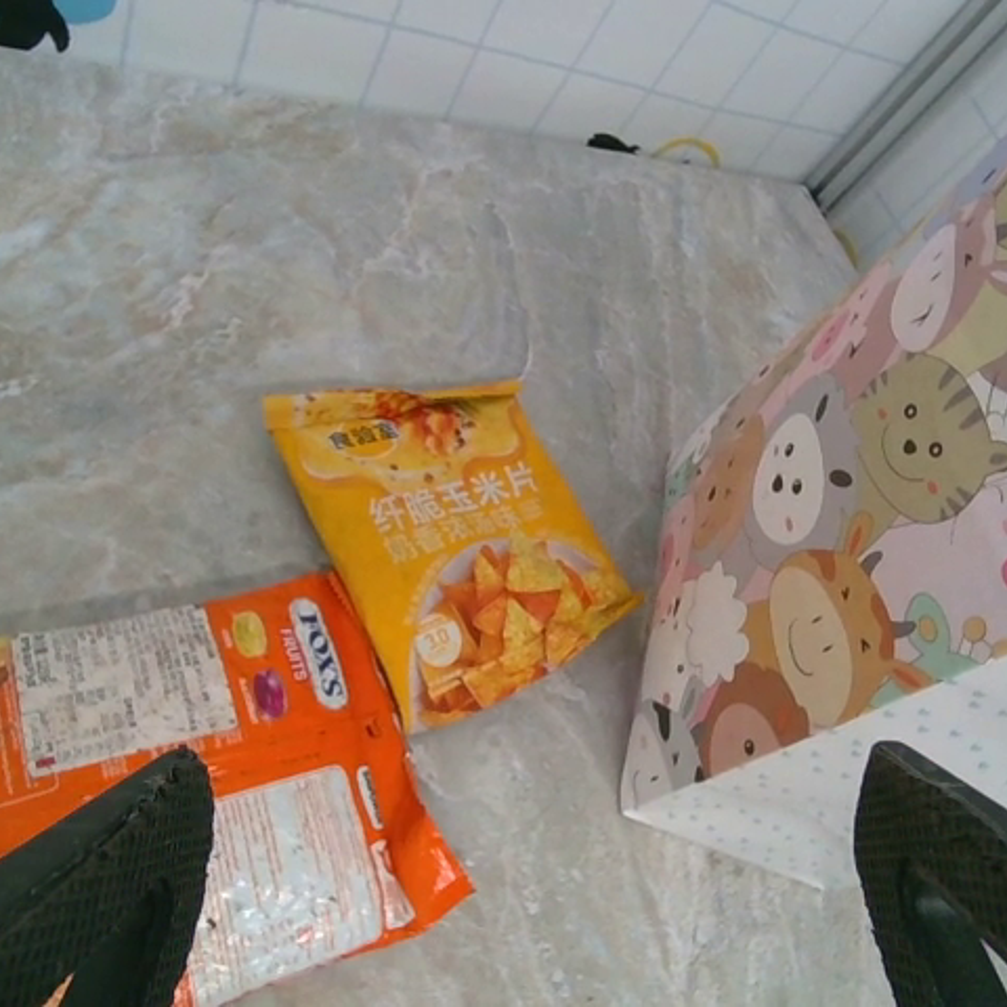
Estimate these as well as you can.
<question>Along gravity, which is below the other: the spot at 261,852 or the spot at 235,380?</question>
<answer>spot at 235,380</answer>
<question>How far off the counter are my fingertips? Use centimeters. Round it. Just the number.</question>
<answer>22</answer>
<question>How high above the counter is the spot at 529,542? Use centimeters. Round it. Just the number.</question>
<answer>2</answer>
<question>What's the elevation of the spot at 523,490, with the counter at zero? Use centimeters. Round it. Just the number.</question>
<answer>2</answer>
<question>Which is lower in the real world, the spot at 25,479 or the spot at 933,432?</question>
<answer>spot at 25,479</answer>
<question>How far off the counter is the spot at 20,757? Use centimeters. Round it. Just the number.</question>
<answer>3</answer>
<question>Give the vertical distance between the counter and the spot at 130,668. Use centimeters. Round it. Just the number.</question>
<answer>3</answer>
